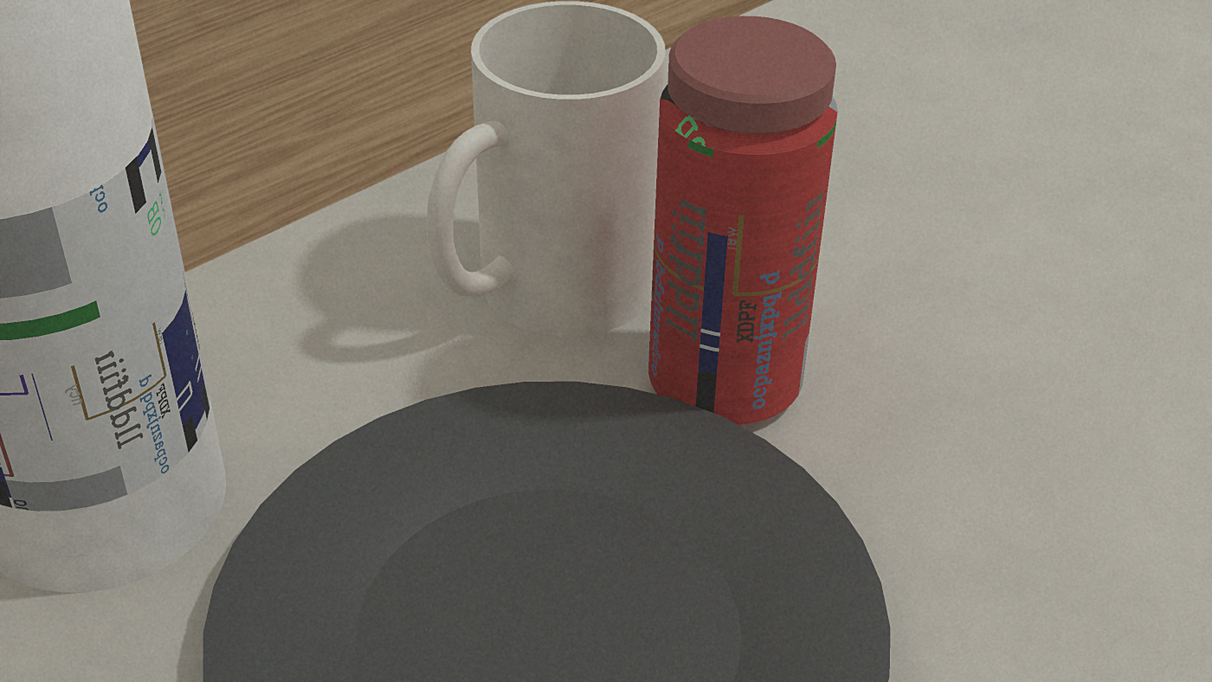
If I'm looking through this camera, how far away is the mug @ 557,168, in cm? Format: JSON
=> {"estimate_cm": 58.4}
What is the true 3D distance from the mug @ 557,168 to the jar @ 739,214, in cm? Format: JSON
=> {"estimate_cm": 8.8}
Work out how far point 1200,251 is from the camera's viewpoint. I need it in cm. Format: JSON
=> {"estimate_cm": 68.7}
